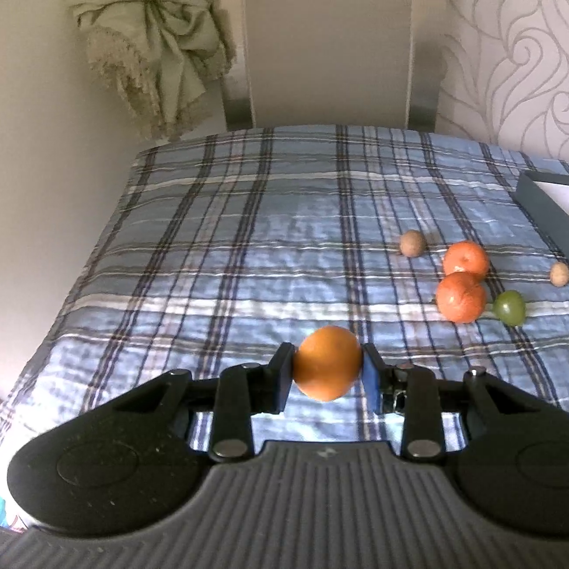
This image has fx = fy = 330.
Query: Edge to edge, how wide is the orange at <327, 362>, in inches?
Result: 1
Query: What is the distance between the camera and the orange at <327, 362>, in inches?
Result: 5
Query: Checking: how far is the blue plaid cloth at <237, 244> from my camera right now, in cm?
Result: 31
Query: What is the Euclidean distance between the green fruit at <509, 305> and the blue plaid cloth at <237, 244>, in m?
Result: 0.25
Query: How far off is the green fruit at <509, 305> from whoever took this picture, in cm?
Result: 23
